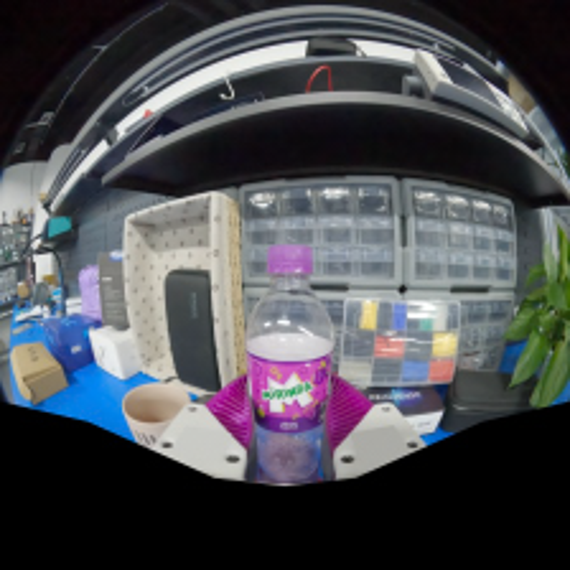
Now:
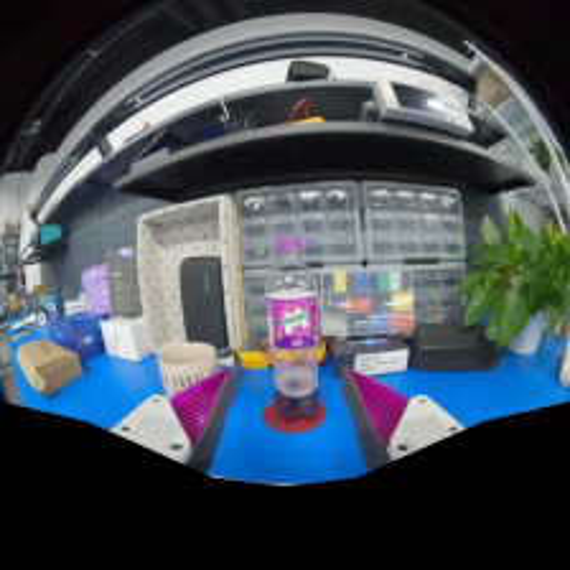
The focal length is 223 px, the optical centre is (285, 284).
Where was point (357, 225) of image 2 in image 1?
[396, 237]
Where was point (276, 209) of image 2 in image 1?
[290, 210]
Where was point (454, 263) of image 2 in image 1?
[504, 292]
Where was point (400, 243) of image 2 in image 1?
[449, 264]
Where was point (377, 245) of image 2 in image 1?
[420, 266]
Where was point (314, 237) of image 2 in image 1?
[338, 251]
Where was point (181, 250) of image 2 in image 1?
[174, 257]
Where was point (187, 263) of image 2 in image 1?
[172, 277]
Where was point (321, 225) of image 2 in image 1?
[349, 234]
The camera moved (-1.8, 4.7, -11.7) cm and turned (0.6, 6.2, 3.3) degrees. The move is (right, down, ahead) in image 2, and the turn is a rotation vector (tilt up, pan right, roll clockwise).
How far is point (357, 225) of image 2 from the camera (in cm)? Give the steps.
Same point in image 1: (396, 237)
Lens distortion: too large to triangulate
Estimated depth: about 44.7 cm
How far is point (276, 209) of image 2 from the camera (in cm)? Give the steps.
Same point in image 1: (290, 210)
Lens distortion: small
With the camera's turn undone = (290, 210) rotated by (-0.6, -6.2, -3.3) degrees = (262, 213)
Disparity in x = 262 - 276 = -14 px
Pixels from centre = 262 - 285 = -23 px
Depth = (focal length * move right - pixels from centre * move ahead) / disparity = (223 * (-1.8) - (-23) * (-11.7)) / (-14) = (-401.4 - 269.1) / (-14) = -670.5 / (-14) = 47.9 cm
